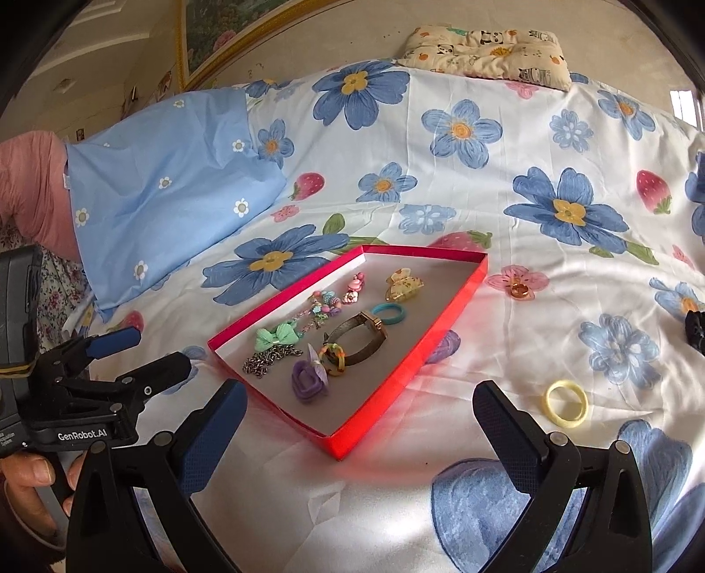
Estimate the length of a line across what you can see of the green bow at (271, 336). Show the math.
Actual size ≈ 4.4 cm
Edges: (255, 341), (295, 331)
Apparent size = √((295 - 255)² + (341 - 331)²) = 41 px
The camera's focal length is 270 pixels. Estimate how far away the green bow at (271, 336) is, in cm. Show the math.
Distance = focal length · actual size / apparent size = 270 · 4.4 / 41 = 29.0 cm
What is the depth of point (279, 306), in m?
0.346
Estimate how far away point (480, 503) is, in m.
0.099
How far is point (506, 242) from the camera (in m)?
0.372
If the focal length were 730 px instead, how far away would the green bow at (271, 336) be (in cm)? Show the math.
Distance = focal length · actual size / apparent size = 730 · 4.4 / 41 = 78.3 cm
